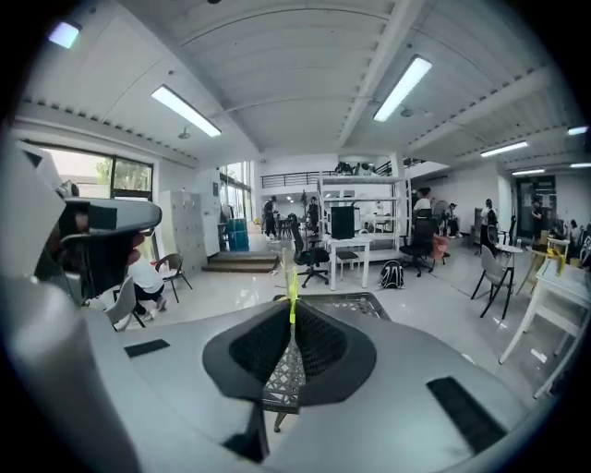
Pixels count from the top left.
I'm trying to figure out if the point at 198,138 or the point at 371,136 is closer to the camera. Which? Answer: the point at 198,138
Is the point at 409,225 more remote from the camera than the point at 405,156? (yes/no) Answer: no
Quick sanity check: the point at 207,214 more than 7.5 ft out from the camera? (yes/no) Answer: yes
What depth would a depth sensor at the camera report for the point at 189,119? Answer: 4 ft
How far does the camera sit from the point at 331,148? Answer: 9 ft
Roughly how far is the point at 198,138 from the point at 207,214 in the actual scene? Answer: 6 ft
